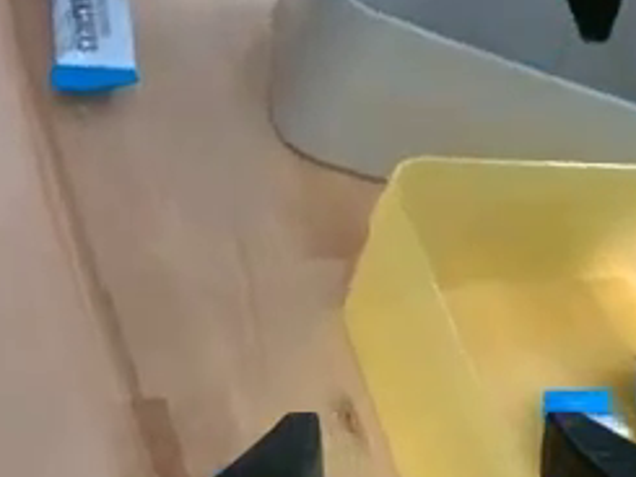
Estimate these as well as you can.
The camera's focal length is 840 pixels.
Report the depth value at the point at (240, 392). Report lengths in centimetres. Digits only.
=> 28.3
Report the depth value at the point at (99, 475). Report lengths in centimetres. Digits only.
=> 24.8
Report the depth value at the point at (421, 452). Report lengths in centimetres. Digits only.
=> 27.0
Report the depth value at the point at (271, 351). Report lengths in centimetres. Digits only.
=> 29.7
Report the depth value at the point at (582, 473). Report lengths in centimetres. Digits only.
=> 8.9
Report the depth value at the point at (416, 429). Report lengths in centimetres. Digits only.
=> 27.3
